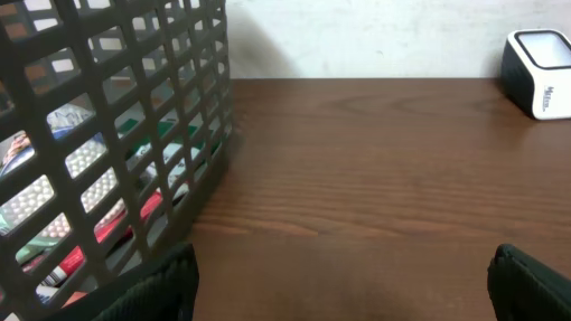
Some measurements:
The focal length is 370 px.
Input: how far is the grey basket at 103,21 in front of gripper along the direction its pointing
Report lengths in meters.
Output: 0.116 m
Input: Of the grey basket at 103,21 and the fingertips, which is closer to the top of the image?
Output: the grey basket at 103,21
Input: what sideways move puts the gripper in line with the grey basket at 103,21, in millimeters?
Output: left: 117 mm
